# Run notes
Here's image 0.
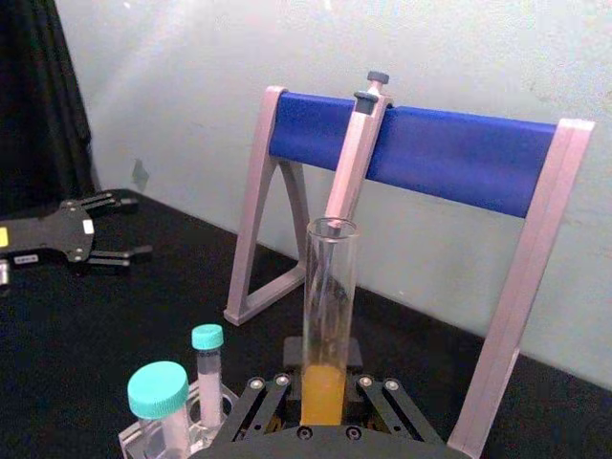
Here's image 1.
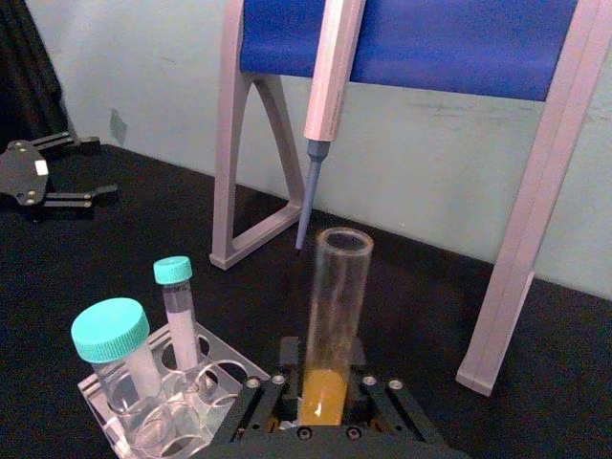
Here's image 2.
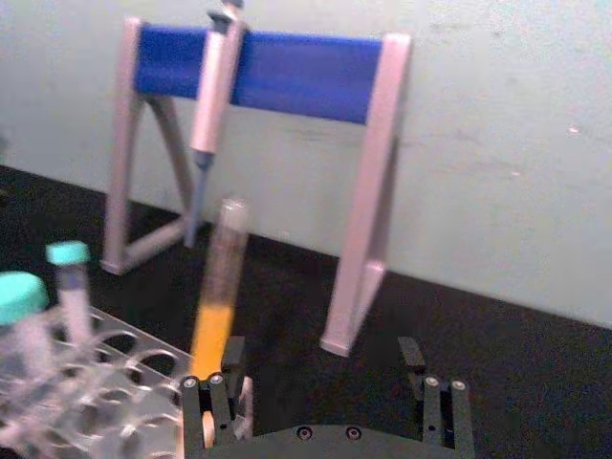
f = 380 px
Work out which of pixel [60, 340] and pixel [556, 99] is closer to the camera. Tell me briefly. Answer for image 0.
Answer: Pixel [556, 99].
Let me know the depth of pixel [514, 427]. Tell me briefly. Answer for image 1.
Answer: Its depth is about 26 cm.
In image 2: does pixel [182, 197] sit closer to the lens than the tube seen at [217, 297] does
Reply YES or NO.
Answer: NO.
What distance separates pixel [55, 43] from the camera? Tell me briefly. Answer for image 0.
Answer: It's 83 cm away.
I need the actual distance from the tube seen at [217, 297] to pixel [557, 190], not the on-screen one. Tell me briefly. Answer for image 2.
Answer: It comes to 37 cm.
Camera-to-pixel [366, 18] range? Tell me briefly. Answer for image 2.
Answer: The camera is 39 cm from pixel [366, 18].
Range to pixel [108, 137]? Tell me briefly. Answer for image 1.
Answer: Roughly 82 cm.
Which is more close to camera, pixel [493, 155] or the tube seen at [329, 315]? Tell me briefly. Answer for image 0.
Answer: That would be the tube seen at [329, 315].
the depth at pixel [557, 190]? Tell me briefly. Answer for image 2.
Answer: Maybe 39 cm.
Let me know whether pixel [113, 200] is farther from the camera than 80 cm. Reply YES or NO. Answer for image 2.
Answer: NO.
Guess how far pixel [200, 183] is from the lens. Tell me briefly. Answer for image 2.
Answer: I'd say 36 cm.
